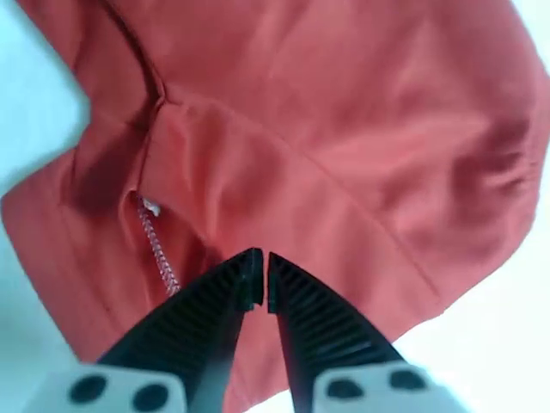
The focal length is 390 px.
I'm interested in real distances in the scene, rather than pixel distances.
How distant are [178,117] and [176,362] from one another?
0.09 metres

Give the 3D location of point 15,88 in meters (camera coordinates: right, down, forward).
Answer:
(-0.088, -0.039, 0.127)

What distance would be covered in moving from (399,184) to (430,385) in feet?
0.36

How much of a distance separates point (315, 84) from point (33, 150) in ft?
0.34

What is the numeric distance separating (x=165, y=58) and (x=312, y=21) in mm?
58

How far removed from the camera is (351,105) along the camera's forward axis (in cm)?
16.0

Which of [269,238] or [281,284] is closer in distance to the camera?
[281,284]

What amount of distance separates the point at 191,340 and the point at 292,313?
1.02 inches

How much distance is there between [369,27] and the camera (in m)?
0.16

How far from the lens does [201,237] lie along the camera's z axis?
0.15 meters

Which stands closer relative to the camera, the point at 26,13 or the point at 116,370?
the point at 116,370

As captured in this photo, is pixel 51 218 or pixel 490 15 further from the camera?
pixel 490 15

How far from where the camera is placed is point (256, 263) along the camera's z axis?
0.13 m

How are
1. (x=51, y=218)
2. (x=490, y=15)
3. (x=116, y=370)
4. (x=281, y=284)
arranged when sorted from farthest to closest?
(x=490, y=15), (x=51, y=218), (x=281, y=284), (x=116, y=370)

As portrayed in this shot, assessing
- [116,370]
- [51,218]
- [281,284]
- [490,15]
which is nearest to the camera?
[116,370]

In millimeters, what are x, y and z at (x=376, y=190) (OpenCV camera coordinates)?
(41, -7, 169)

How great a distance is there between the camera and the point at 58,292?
13.8 cm

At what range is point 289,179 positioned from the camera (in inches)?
6.17

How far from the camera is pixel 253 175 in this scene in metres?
0.15

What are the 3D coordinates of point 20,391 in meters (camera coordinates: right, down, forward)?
(-0.093, 0.065, 0.136)

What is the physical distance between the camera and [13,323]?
13.4 centimetres

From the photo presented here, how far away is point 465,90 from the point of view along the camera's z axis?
0.17 metres

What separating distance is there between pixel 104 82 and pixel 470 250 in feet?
0.56
